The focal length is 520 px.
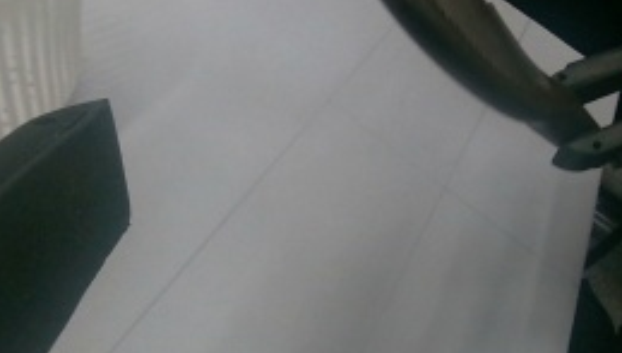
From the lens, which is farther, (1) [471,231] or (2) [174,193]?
(1) [471,231]

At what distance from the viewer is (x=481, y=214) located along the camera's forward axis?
32.6 cm

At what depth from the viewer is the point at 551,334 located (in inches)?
11.68

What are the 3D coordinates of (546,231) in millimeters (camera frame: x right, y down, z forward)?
(158, 37, 339)

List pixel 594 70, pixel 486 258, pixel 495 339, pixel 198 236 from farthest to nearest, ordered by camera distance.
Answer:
pixel 486 258 > pixel 495 339 > pixel 198 236 > pixel 594 70

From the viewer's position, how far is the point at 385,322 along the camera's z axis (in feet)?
0.867

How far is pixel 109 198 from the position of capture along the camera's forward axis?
0.085 m

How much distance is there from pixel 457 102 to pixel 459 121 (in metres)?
0.018

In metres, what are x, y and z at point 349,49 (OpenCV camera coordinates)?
(0.028, -0.089, 0.362)

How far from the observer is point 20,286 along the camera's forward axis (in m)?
0.066

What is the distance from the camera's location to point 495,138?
1.211ft

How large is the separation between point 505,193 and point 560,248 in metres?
0.051

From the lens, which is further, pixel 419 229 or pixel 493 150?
pixel 493 150

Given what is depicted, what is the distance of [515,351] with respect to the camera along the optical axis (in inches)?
11.07

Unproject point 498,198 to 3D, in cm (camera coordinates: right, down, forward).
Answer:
(12.5, 1.4, 33.9)

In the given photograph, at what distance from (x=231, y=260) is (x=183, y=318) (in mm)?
35

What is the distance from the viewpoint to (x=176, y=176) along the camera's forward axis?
26.7 centimetres

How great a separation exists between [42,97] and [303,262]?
5.52 inches

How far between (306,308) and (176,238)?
0.229ft

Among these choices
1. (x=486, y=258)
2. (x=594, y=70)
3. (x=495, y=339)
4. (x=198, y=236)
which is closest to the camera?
(x=594, y=70)

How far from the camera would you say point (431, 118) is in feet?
1.165

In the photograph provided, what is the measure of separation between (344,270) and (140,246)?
100mm

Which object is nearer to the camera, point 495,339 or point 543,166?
point 495,339
